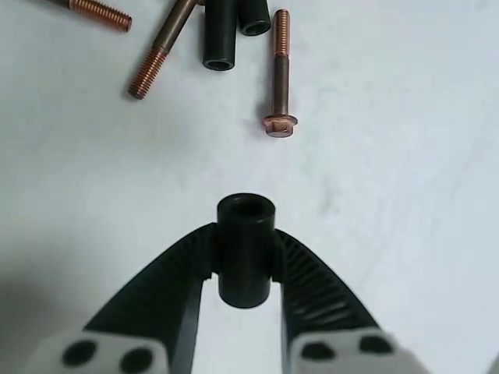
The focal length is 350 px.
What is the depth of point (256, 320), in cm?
20.6
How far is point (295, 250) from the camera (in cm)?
12.0
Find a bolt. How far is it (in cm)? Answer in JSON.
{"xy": [281, 74], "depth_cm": 20.4}
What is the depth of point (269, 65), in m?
0.211
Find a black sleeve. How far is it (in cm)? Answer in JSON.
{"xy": [245, 249], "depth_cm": 12.0}
